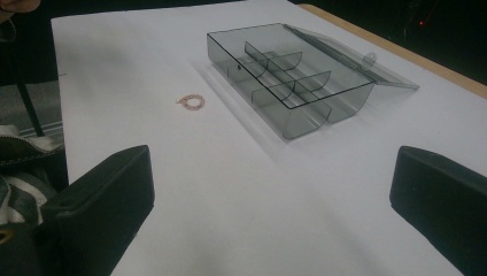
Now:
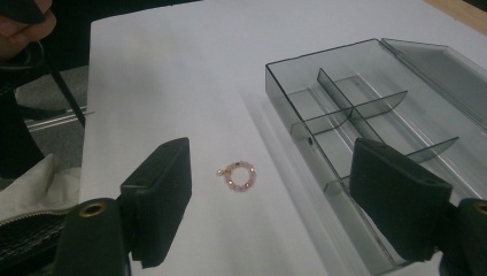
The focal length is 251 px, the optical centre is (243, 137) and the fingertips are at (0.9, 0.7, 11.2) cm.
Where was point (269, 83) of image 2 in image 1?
[210, 46]
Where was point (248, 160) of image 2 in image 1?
[198, 93]
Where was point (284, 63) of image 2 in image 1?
[220, 34]
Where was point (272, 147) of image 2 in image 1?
[215, 88]
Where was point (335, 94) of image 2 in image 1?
[257, 56]
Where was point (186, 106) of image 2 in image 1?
[149, 68]
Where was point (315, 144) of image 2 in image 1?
[242, 68]
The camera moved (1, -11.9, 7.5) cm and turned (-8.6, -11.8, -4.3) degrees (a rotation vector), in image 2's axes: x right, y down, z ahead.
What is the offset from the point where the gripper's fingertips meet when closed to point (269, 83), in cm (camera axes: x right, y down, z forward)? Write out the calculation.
Match in image 1: (210, 46)
Lens distortion: small
Corrected for the turn = (210, 46) rotated by (8.6, 11.8, 4.3) degrees = (270, 0)
Shift in y = 0 - 83 = -83 px
Pixels from centre = 0 - 137 = -137 px
Depth = (focal length · move down - pixels from centre · move ahead) / shift = (251 · (-11.9) - (-137) · 7.5) / (-83) = (-2986.9 - (-1027.5)) / (-83) = -1959.4 / (-83) = 23.6 cm
Right of the camera = (x - centre x) · depth / focal length = (269 - 243) · 23.6 / 251 = 2.4 cm
Down from the camera = (y - centre y) · depth / focal length = (83 - 137) · 23.6 / 251 = -5.1 cm
From the fingertips = (right, down, depth) - fingertips = (2.4, -5.1, 23.6) - (0.9, 0.7, 11.2) = (1.5, -5.8, 12.4) cm
Between the fingers? no
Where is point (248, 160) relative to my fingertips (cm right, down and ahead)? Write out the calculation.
Match in image 1: (198, 93)
Lens distortion: small
Corrected for the turn = (198, 93) rotated by (8.6, 11.8, 4.3) degrees = (254, 52)
Shift in y = 52 - 160 = -108 px
Pixels from centre = 52 - 137 = -85 px
Depth = (focal length · move down - pixels from centre · move ahead) / shift = (251 · (-11.9) - (-85) · 7.5) / (-108) = (-2986.9 - (-637.5)) / (-108) = -2349.4 / (-108) = 21.8 cm
Right of the camera = (x - centre x) · depth / focal length = (248 - 243) · 21.8 / 251 = 0.4 cm
Down from the camera = (y - centre y) · depth / focal length = (160 - 137) · 21.8 / 251 = 2.0 cm
From the fingertips = (right, down, depth) - fingertips = (0.4, 2.0, 21.8) - (0.9, 0.7, 11.2) = (-0.5, 1.3, 10.6) cm
Between the fingers? no
